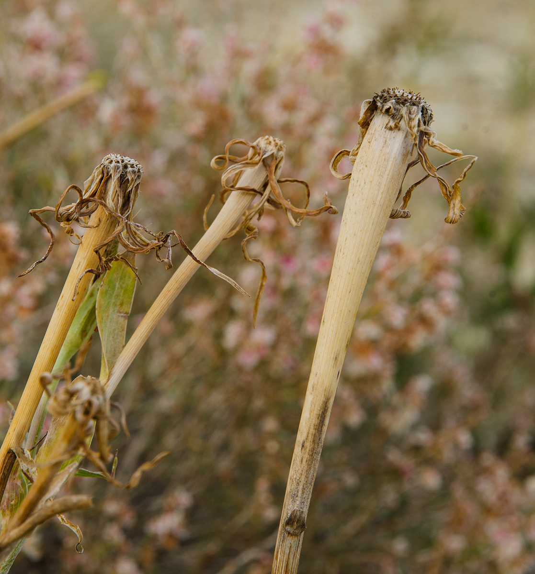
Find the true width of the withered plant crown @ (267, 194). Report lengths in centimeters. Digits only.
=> 2.2
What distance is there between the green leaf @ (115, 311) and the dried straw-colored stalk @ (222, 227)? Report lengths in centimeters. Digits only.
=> 2.5
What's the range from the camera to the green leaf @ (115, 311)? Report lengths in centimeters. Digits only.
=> 14.7
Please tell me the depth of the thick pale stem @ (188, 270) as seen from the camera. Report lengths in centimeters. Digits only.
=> 14.5
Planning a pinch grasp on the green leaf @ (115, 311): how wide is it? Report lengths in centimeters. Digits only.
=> 0.6
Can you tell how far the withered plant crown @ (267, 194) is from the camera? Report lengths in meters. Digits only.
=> 0.152
